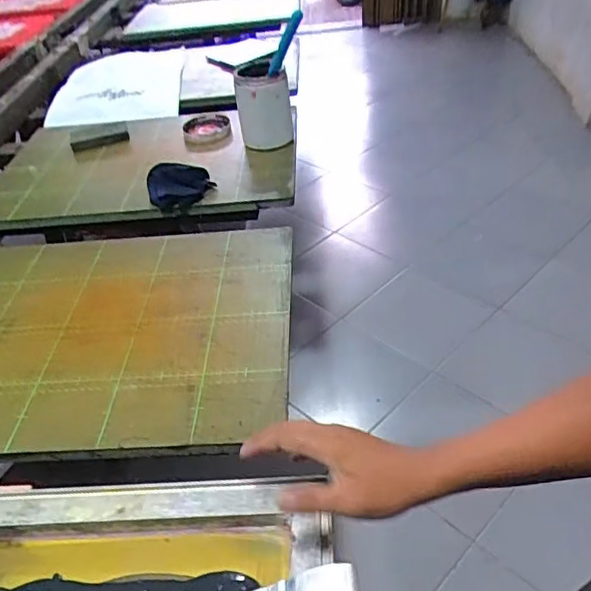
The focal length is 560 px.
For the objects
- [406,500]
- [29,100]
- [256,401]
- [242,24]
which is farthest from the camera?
[242,24]

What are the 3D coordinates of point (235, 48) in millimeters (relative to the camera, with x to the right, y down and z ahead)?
(-148, -611, 1398)

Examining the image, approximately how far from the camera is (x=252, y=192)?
970mm

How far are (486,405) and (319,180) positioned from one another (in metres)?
1.394

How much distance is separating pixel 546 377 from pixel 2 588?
5.885 feet

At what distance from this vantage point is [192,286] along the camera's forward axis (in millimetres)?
793

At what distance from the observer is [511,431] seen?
1.391ft

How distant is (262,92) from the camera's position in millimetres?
1003

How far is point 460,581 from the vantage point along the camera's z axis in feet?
4.280

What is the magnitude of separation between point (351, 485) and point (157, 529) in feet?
0.651

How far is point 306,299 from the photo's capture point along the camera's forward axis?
2.102 metres

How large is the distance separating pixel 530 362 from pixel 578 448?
5.296 feet

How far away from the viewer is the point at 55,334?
0.744m

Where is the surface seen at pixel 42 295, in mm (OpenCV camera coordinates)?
(-360, -1, 803)

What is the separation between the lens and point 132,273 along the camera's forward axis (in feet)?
2.692

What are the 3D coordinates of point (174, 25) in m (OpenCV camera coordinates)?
(-0.384, -0.856, 1.790)

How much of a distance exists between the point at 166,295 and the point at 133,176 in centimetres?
37.2

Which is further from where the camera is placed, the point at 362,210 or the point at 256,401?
the point at 362,210

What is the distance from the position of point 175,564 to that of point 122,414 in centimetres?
19.2

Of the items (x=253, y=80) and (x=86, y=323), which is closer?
(x=86, y=323)

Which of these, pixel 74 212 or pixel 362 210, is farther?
pixel 362 210

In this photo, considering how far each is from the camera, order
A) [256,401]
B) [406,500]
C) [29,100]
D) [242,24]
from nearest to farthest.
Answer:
1. [406,500]
2. [256,401]
3. [29,100]
4. [242,24]

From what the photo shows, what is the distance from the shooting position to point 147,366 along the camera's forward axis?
0.680 m
